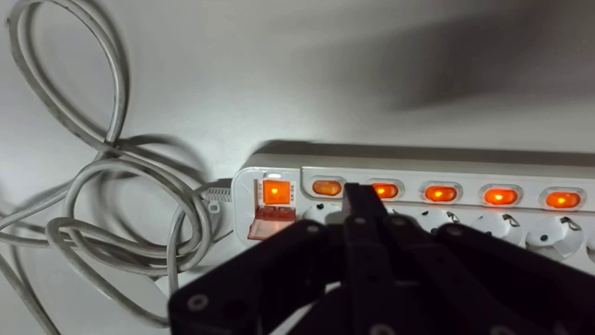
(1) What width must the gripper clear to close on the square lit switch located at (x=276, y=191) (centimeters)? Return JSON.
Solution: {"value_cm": 2.2}
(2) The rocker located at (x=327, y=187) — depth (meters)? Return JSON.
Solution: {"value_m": 0.261}
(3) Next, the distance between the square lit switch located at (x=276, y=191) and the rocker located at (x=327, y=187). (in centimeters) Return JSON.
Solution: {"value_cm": 4.0}
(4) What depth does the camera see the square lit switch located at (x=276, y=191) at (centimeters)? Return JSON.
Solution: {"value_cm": 26.8}
